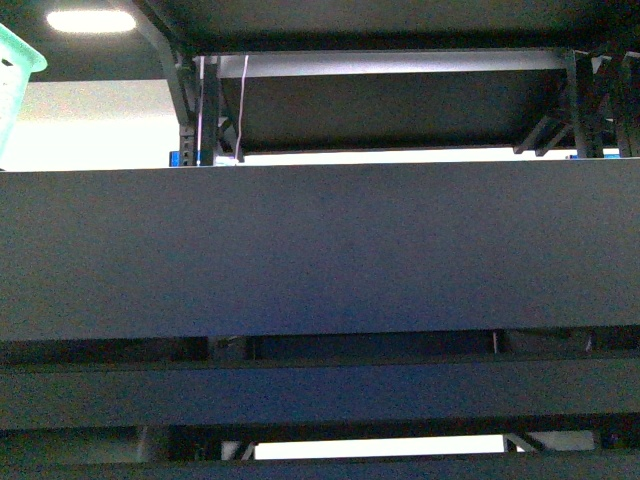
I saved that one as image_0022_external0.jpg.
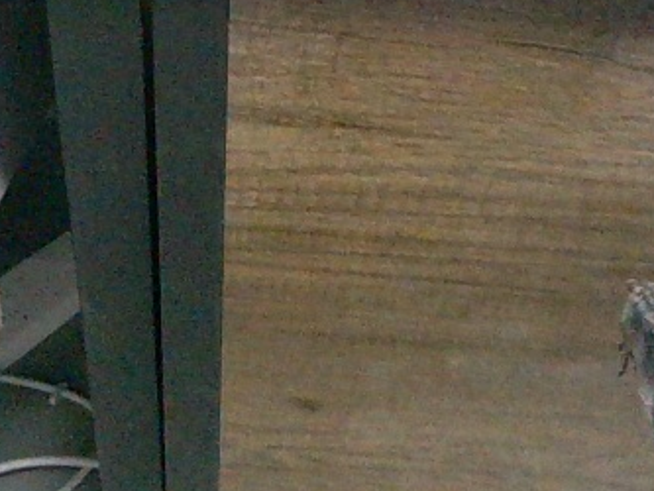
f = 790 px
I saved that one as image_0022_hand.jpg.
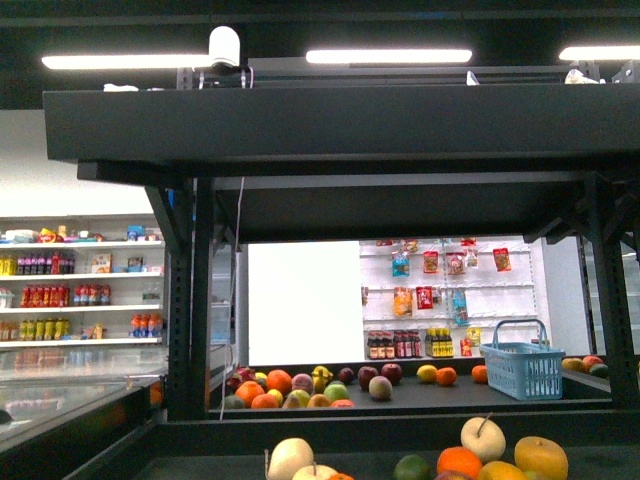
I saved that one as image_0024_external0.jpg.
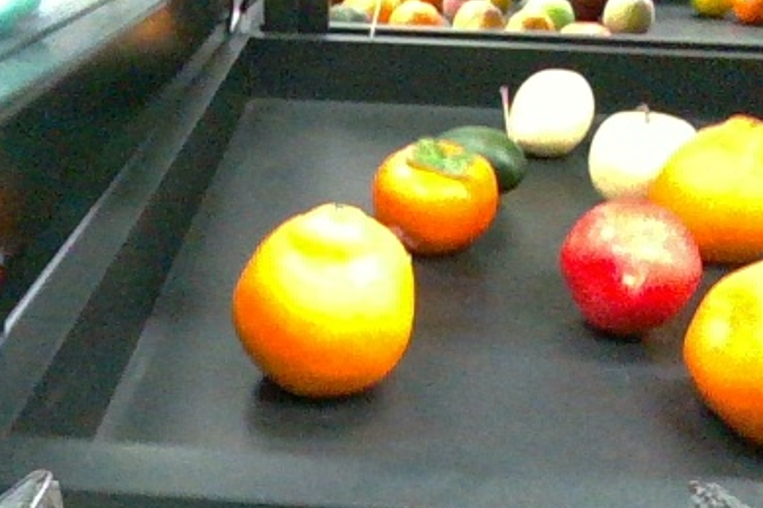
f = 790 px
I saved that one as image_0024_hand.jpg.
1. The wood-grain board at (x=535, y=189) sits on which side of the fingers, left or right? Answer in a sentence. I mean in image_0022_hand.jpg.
Relative to the gripper, the wood-grain board at (x=535, y=189) is on the right.
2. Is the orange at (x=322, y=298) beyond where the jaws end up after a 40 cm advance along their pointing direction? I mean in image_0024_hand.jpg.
No.
